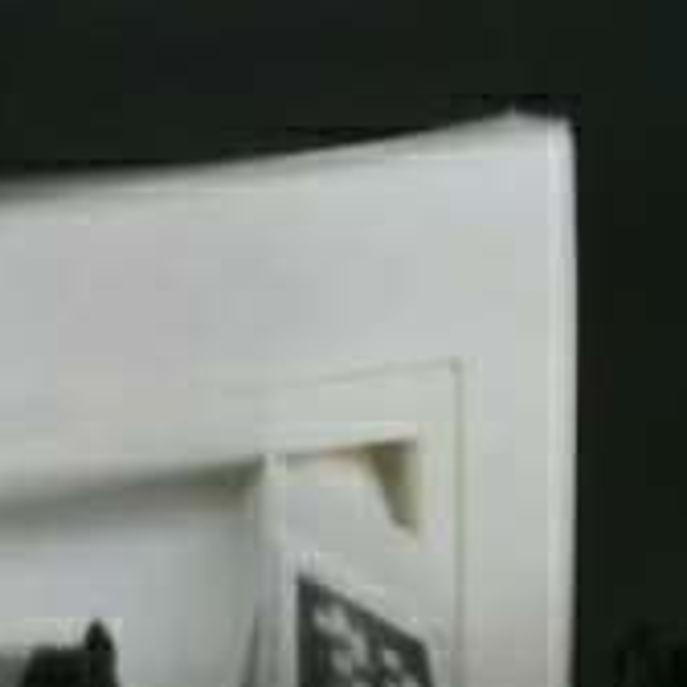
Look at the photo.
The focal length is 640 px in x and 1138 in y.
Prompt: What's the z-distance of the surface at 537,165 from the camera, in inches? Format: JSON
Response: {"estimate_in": 4.4}

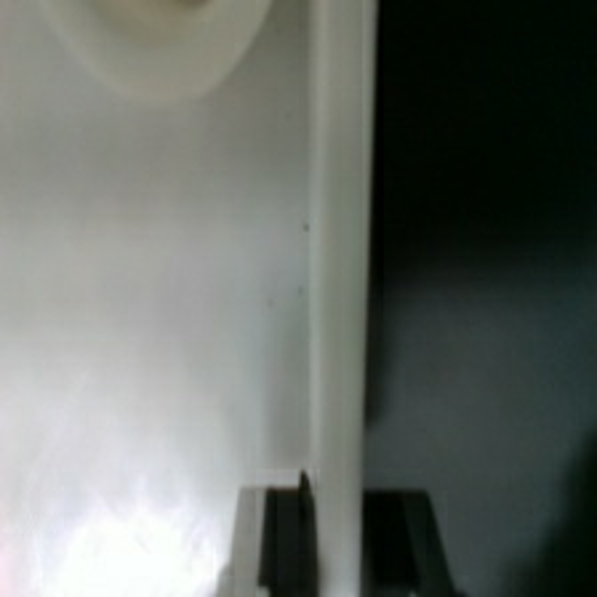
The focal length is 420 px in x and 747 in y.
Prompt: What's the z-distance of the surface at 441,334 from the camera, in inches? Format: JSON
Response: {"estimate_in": 4.2}

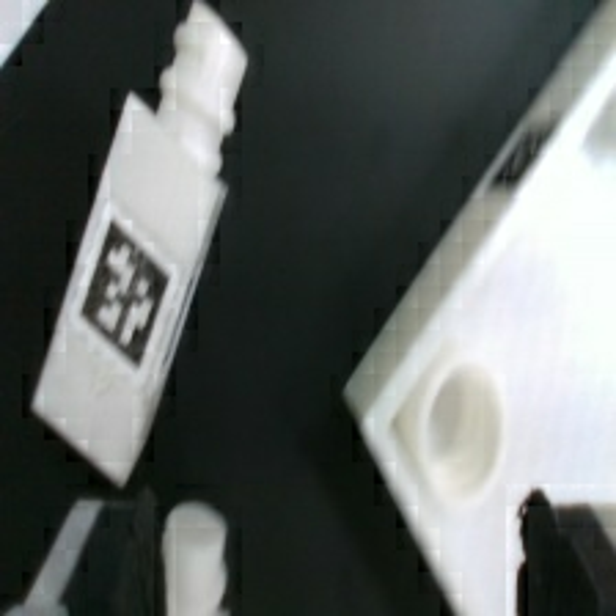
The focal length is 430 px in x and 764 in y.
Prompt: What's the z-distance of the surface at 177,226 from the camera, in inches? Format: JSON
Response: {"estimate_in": 5.3}

